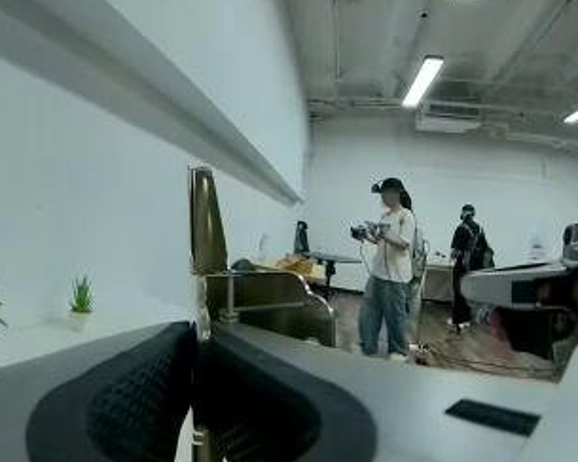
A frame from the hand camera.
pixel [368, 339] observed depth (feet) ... 9.1
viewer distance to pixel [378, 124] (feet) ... 16.2
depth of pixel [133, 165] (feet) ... 2.6
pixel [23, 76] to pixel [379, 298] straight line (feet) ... 9.5
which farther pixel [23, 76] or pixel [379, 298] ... pixel [379, 298]
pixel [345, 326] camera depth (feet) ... 11.0
